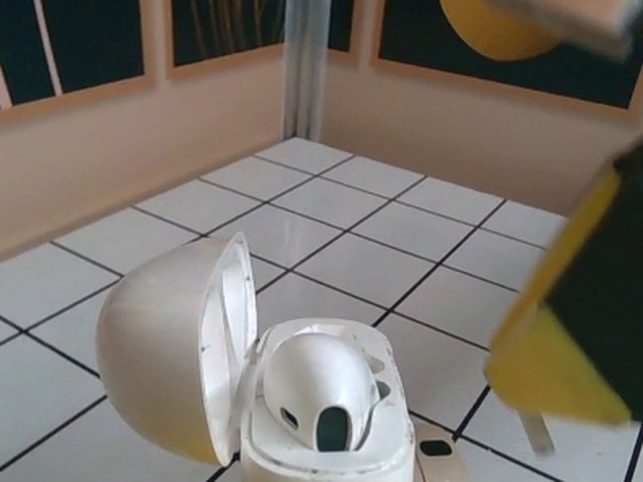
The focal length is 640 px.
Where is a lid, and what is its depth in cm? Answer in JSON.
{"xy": [170, 348], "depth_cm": 6.7}
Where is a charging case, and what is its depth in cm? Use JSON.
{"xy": [327, 476], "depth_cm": 6.6}
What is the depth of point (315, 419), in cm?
6.9
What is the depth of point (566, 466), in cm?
39.2
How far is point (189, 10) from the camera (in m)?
0.686
